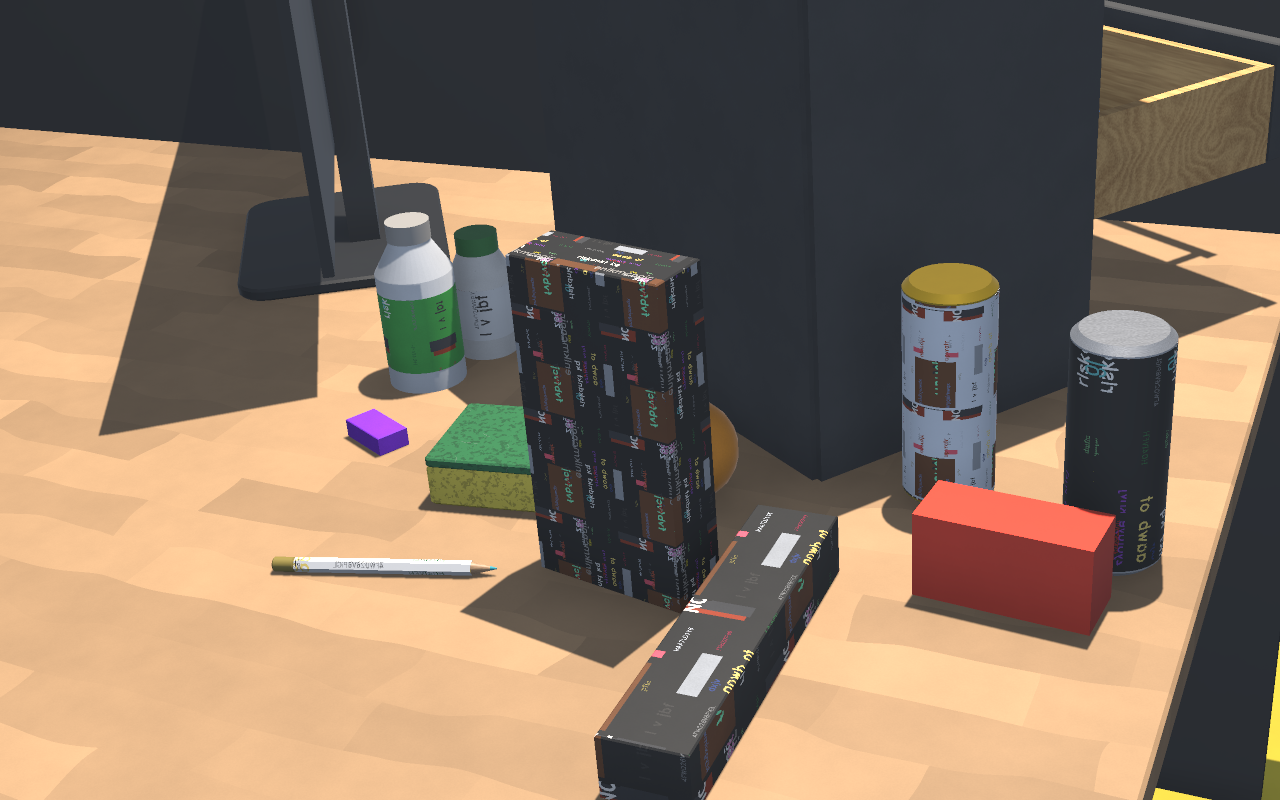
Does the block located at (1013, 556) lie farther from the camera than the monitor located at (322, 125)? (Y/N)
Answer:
N
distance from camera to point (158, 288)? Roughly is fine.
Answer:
It's roughly 137 centimetres from the lens.
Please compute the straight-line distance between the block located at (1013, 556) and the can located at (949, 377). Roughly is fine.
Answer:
Just about 12 centimetres.
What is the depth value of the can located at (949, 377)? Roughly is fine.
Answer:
The depth is 92 centimetres.
